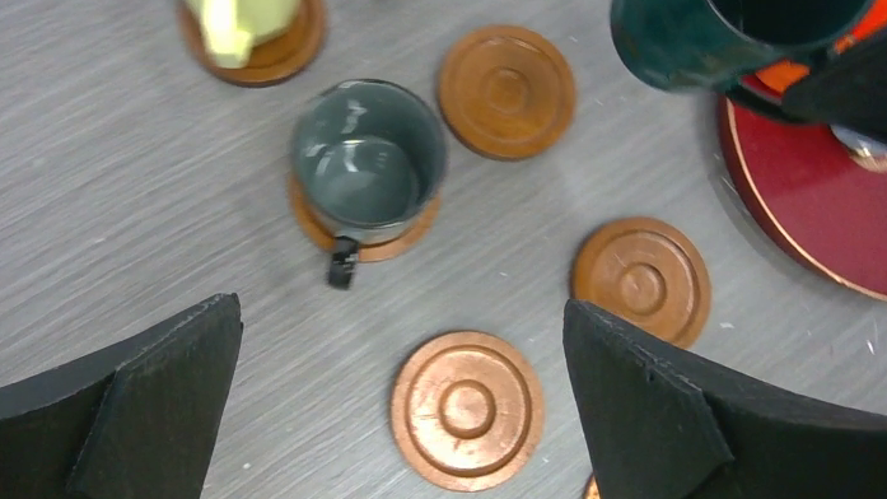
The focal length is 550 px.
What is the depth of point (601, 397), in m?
0.120
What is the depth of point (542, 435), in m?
0.398
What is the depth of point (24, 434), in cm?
6.6
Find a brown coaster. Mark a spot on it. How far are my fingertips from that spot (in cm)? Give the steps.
Where the fingertips would meet: pixel (400, 307), depth ≈ 14.9 cm
Brown coaster: pixel (467, 400), depth ≈ 39.0 cm
Ahead = object depth − fingertip depth = 39.0 − 14.9 = 24.1 cm
Right of the fingertips ≈ 4.4 cm
Down from the fingertips ≈ 9.5 cm
Distance = √(ahead² + right² + down²) = √(24.1² + 4.4² + 9.5²) = 26.3 cm
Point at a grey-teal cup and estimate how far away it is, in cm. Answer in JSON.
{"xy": [370, 145], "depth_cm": 39.7}
